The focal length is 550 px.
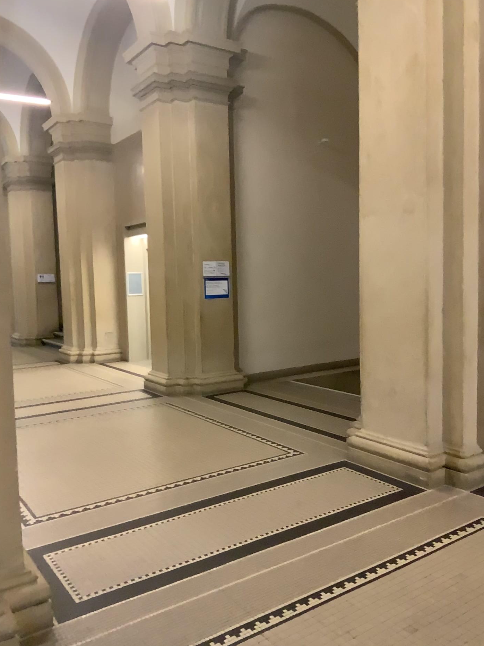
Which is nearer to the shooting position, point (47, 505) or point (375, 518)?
point (375, 518)

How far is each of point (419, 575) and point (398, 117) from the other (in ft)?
10.2

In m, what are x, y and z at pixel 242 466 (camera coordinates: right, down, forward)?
(0.01, 1.16, 4.53)

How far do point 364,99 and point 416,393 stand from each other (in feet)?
7.70

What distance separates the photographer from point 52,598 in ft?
8.92

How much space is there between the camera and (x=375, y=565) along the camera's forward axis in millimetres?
2953

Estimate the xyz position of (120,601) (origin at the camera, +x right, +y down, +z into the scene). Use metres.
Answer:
(-0.59, 1.34, 2.69)

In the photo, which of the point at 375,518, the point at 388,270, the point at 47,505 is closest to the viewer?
the point at 375,518

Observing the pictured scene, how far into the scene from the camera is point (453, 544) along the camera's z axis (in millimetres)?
3168

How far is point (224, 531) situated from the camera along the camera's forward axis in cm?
339

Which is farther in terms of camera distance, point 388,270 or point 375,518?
point 388,270

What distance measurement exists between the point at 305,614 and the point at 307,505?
1223 millimetres

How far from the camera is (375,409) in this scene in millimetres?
4555

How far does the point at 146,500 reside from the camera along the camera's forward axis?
12.8 feet

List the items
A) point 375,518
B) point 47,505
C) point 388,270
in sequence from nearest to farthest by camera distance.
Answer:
point 375,518
point 47,505
point 388,270

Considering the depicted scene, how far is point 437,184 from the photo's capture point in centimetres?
405

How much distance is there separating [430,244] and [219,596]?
2797 millimetres

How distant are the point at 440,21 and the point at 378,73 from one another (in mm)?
547

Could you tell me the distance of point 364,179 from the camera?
14.6 feet

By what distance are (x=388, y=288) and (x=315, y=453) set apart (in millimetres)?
1541

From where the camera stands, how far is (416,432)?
4269mm

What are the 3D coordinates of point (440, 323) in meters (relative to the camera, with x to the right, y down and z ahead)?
(1.48, 0.00, 4.15)
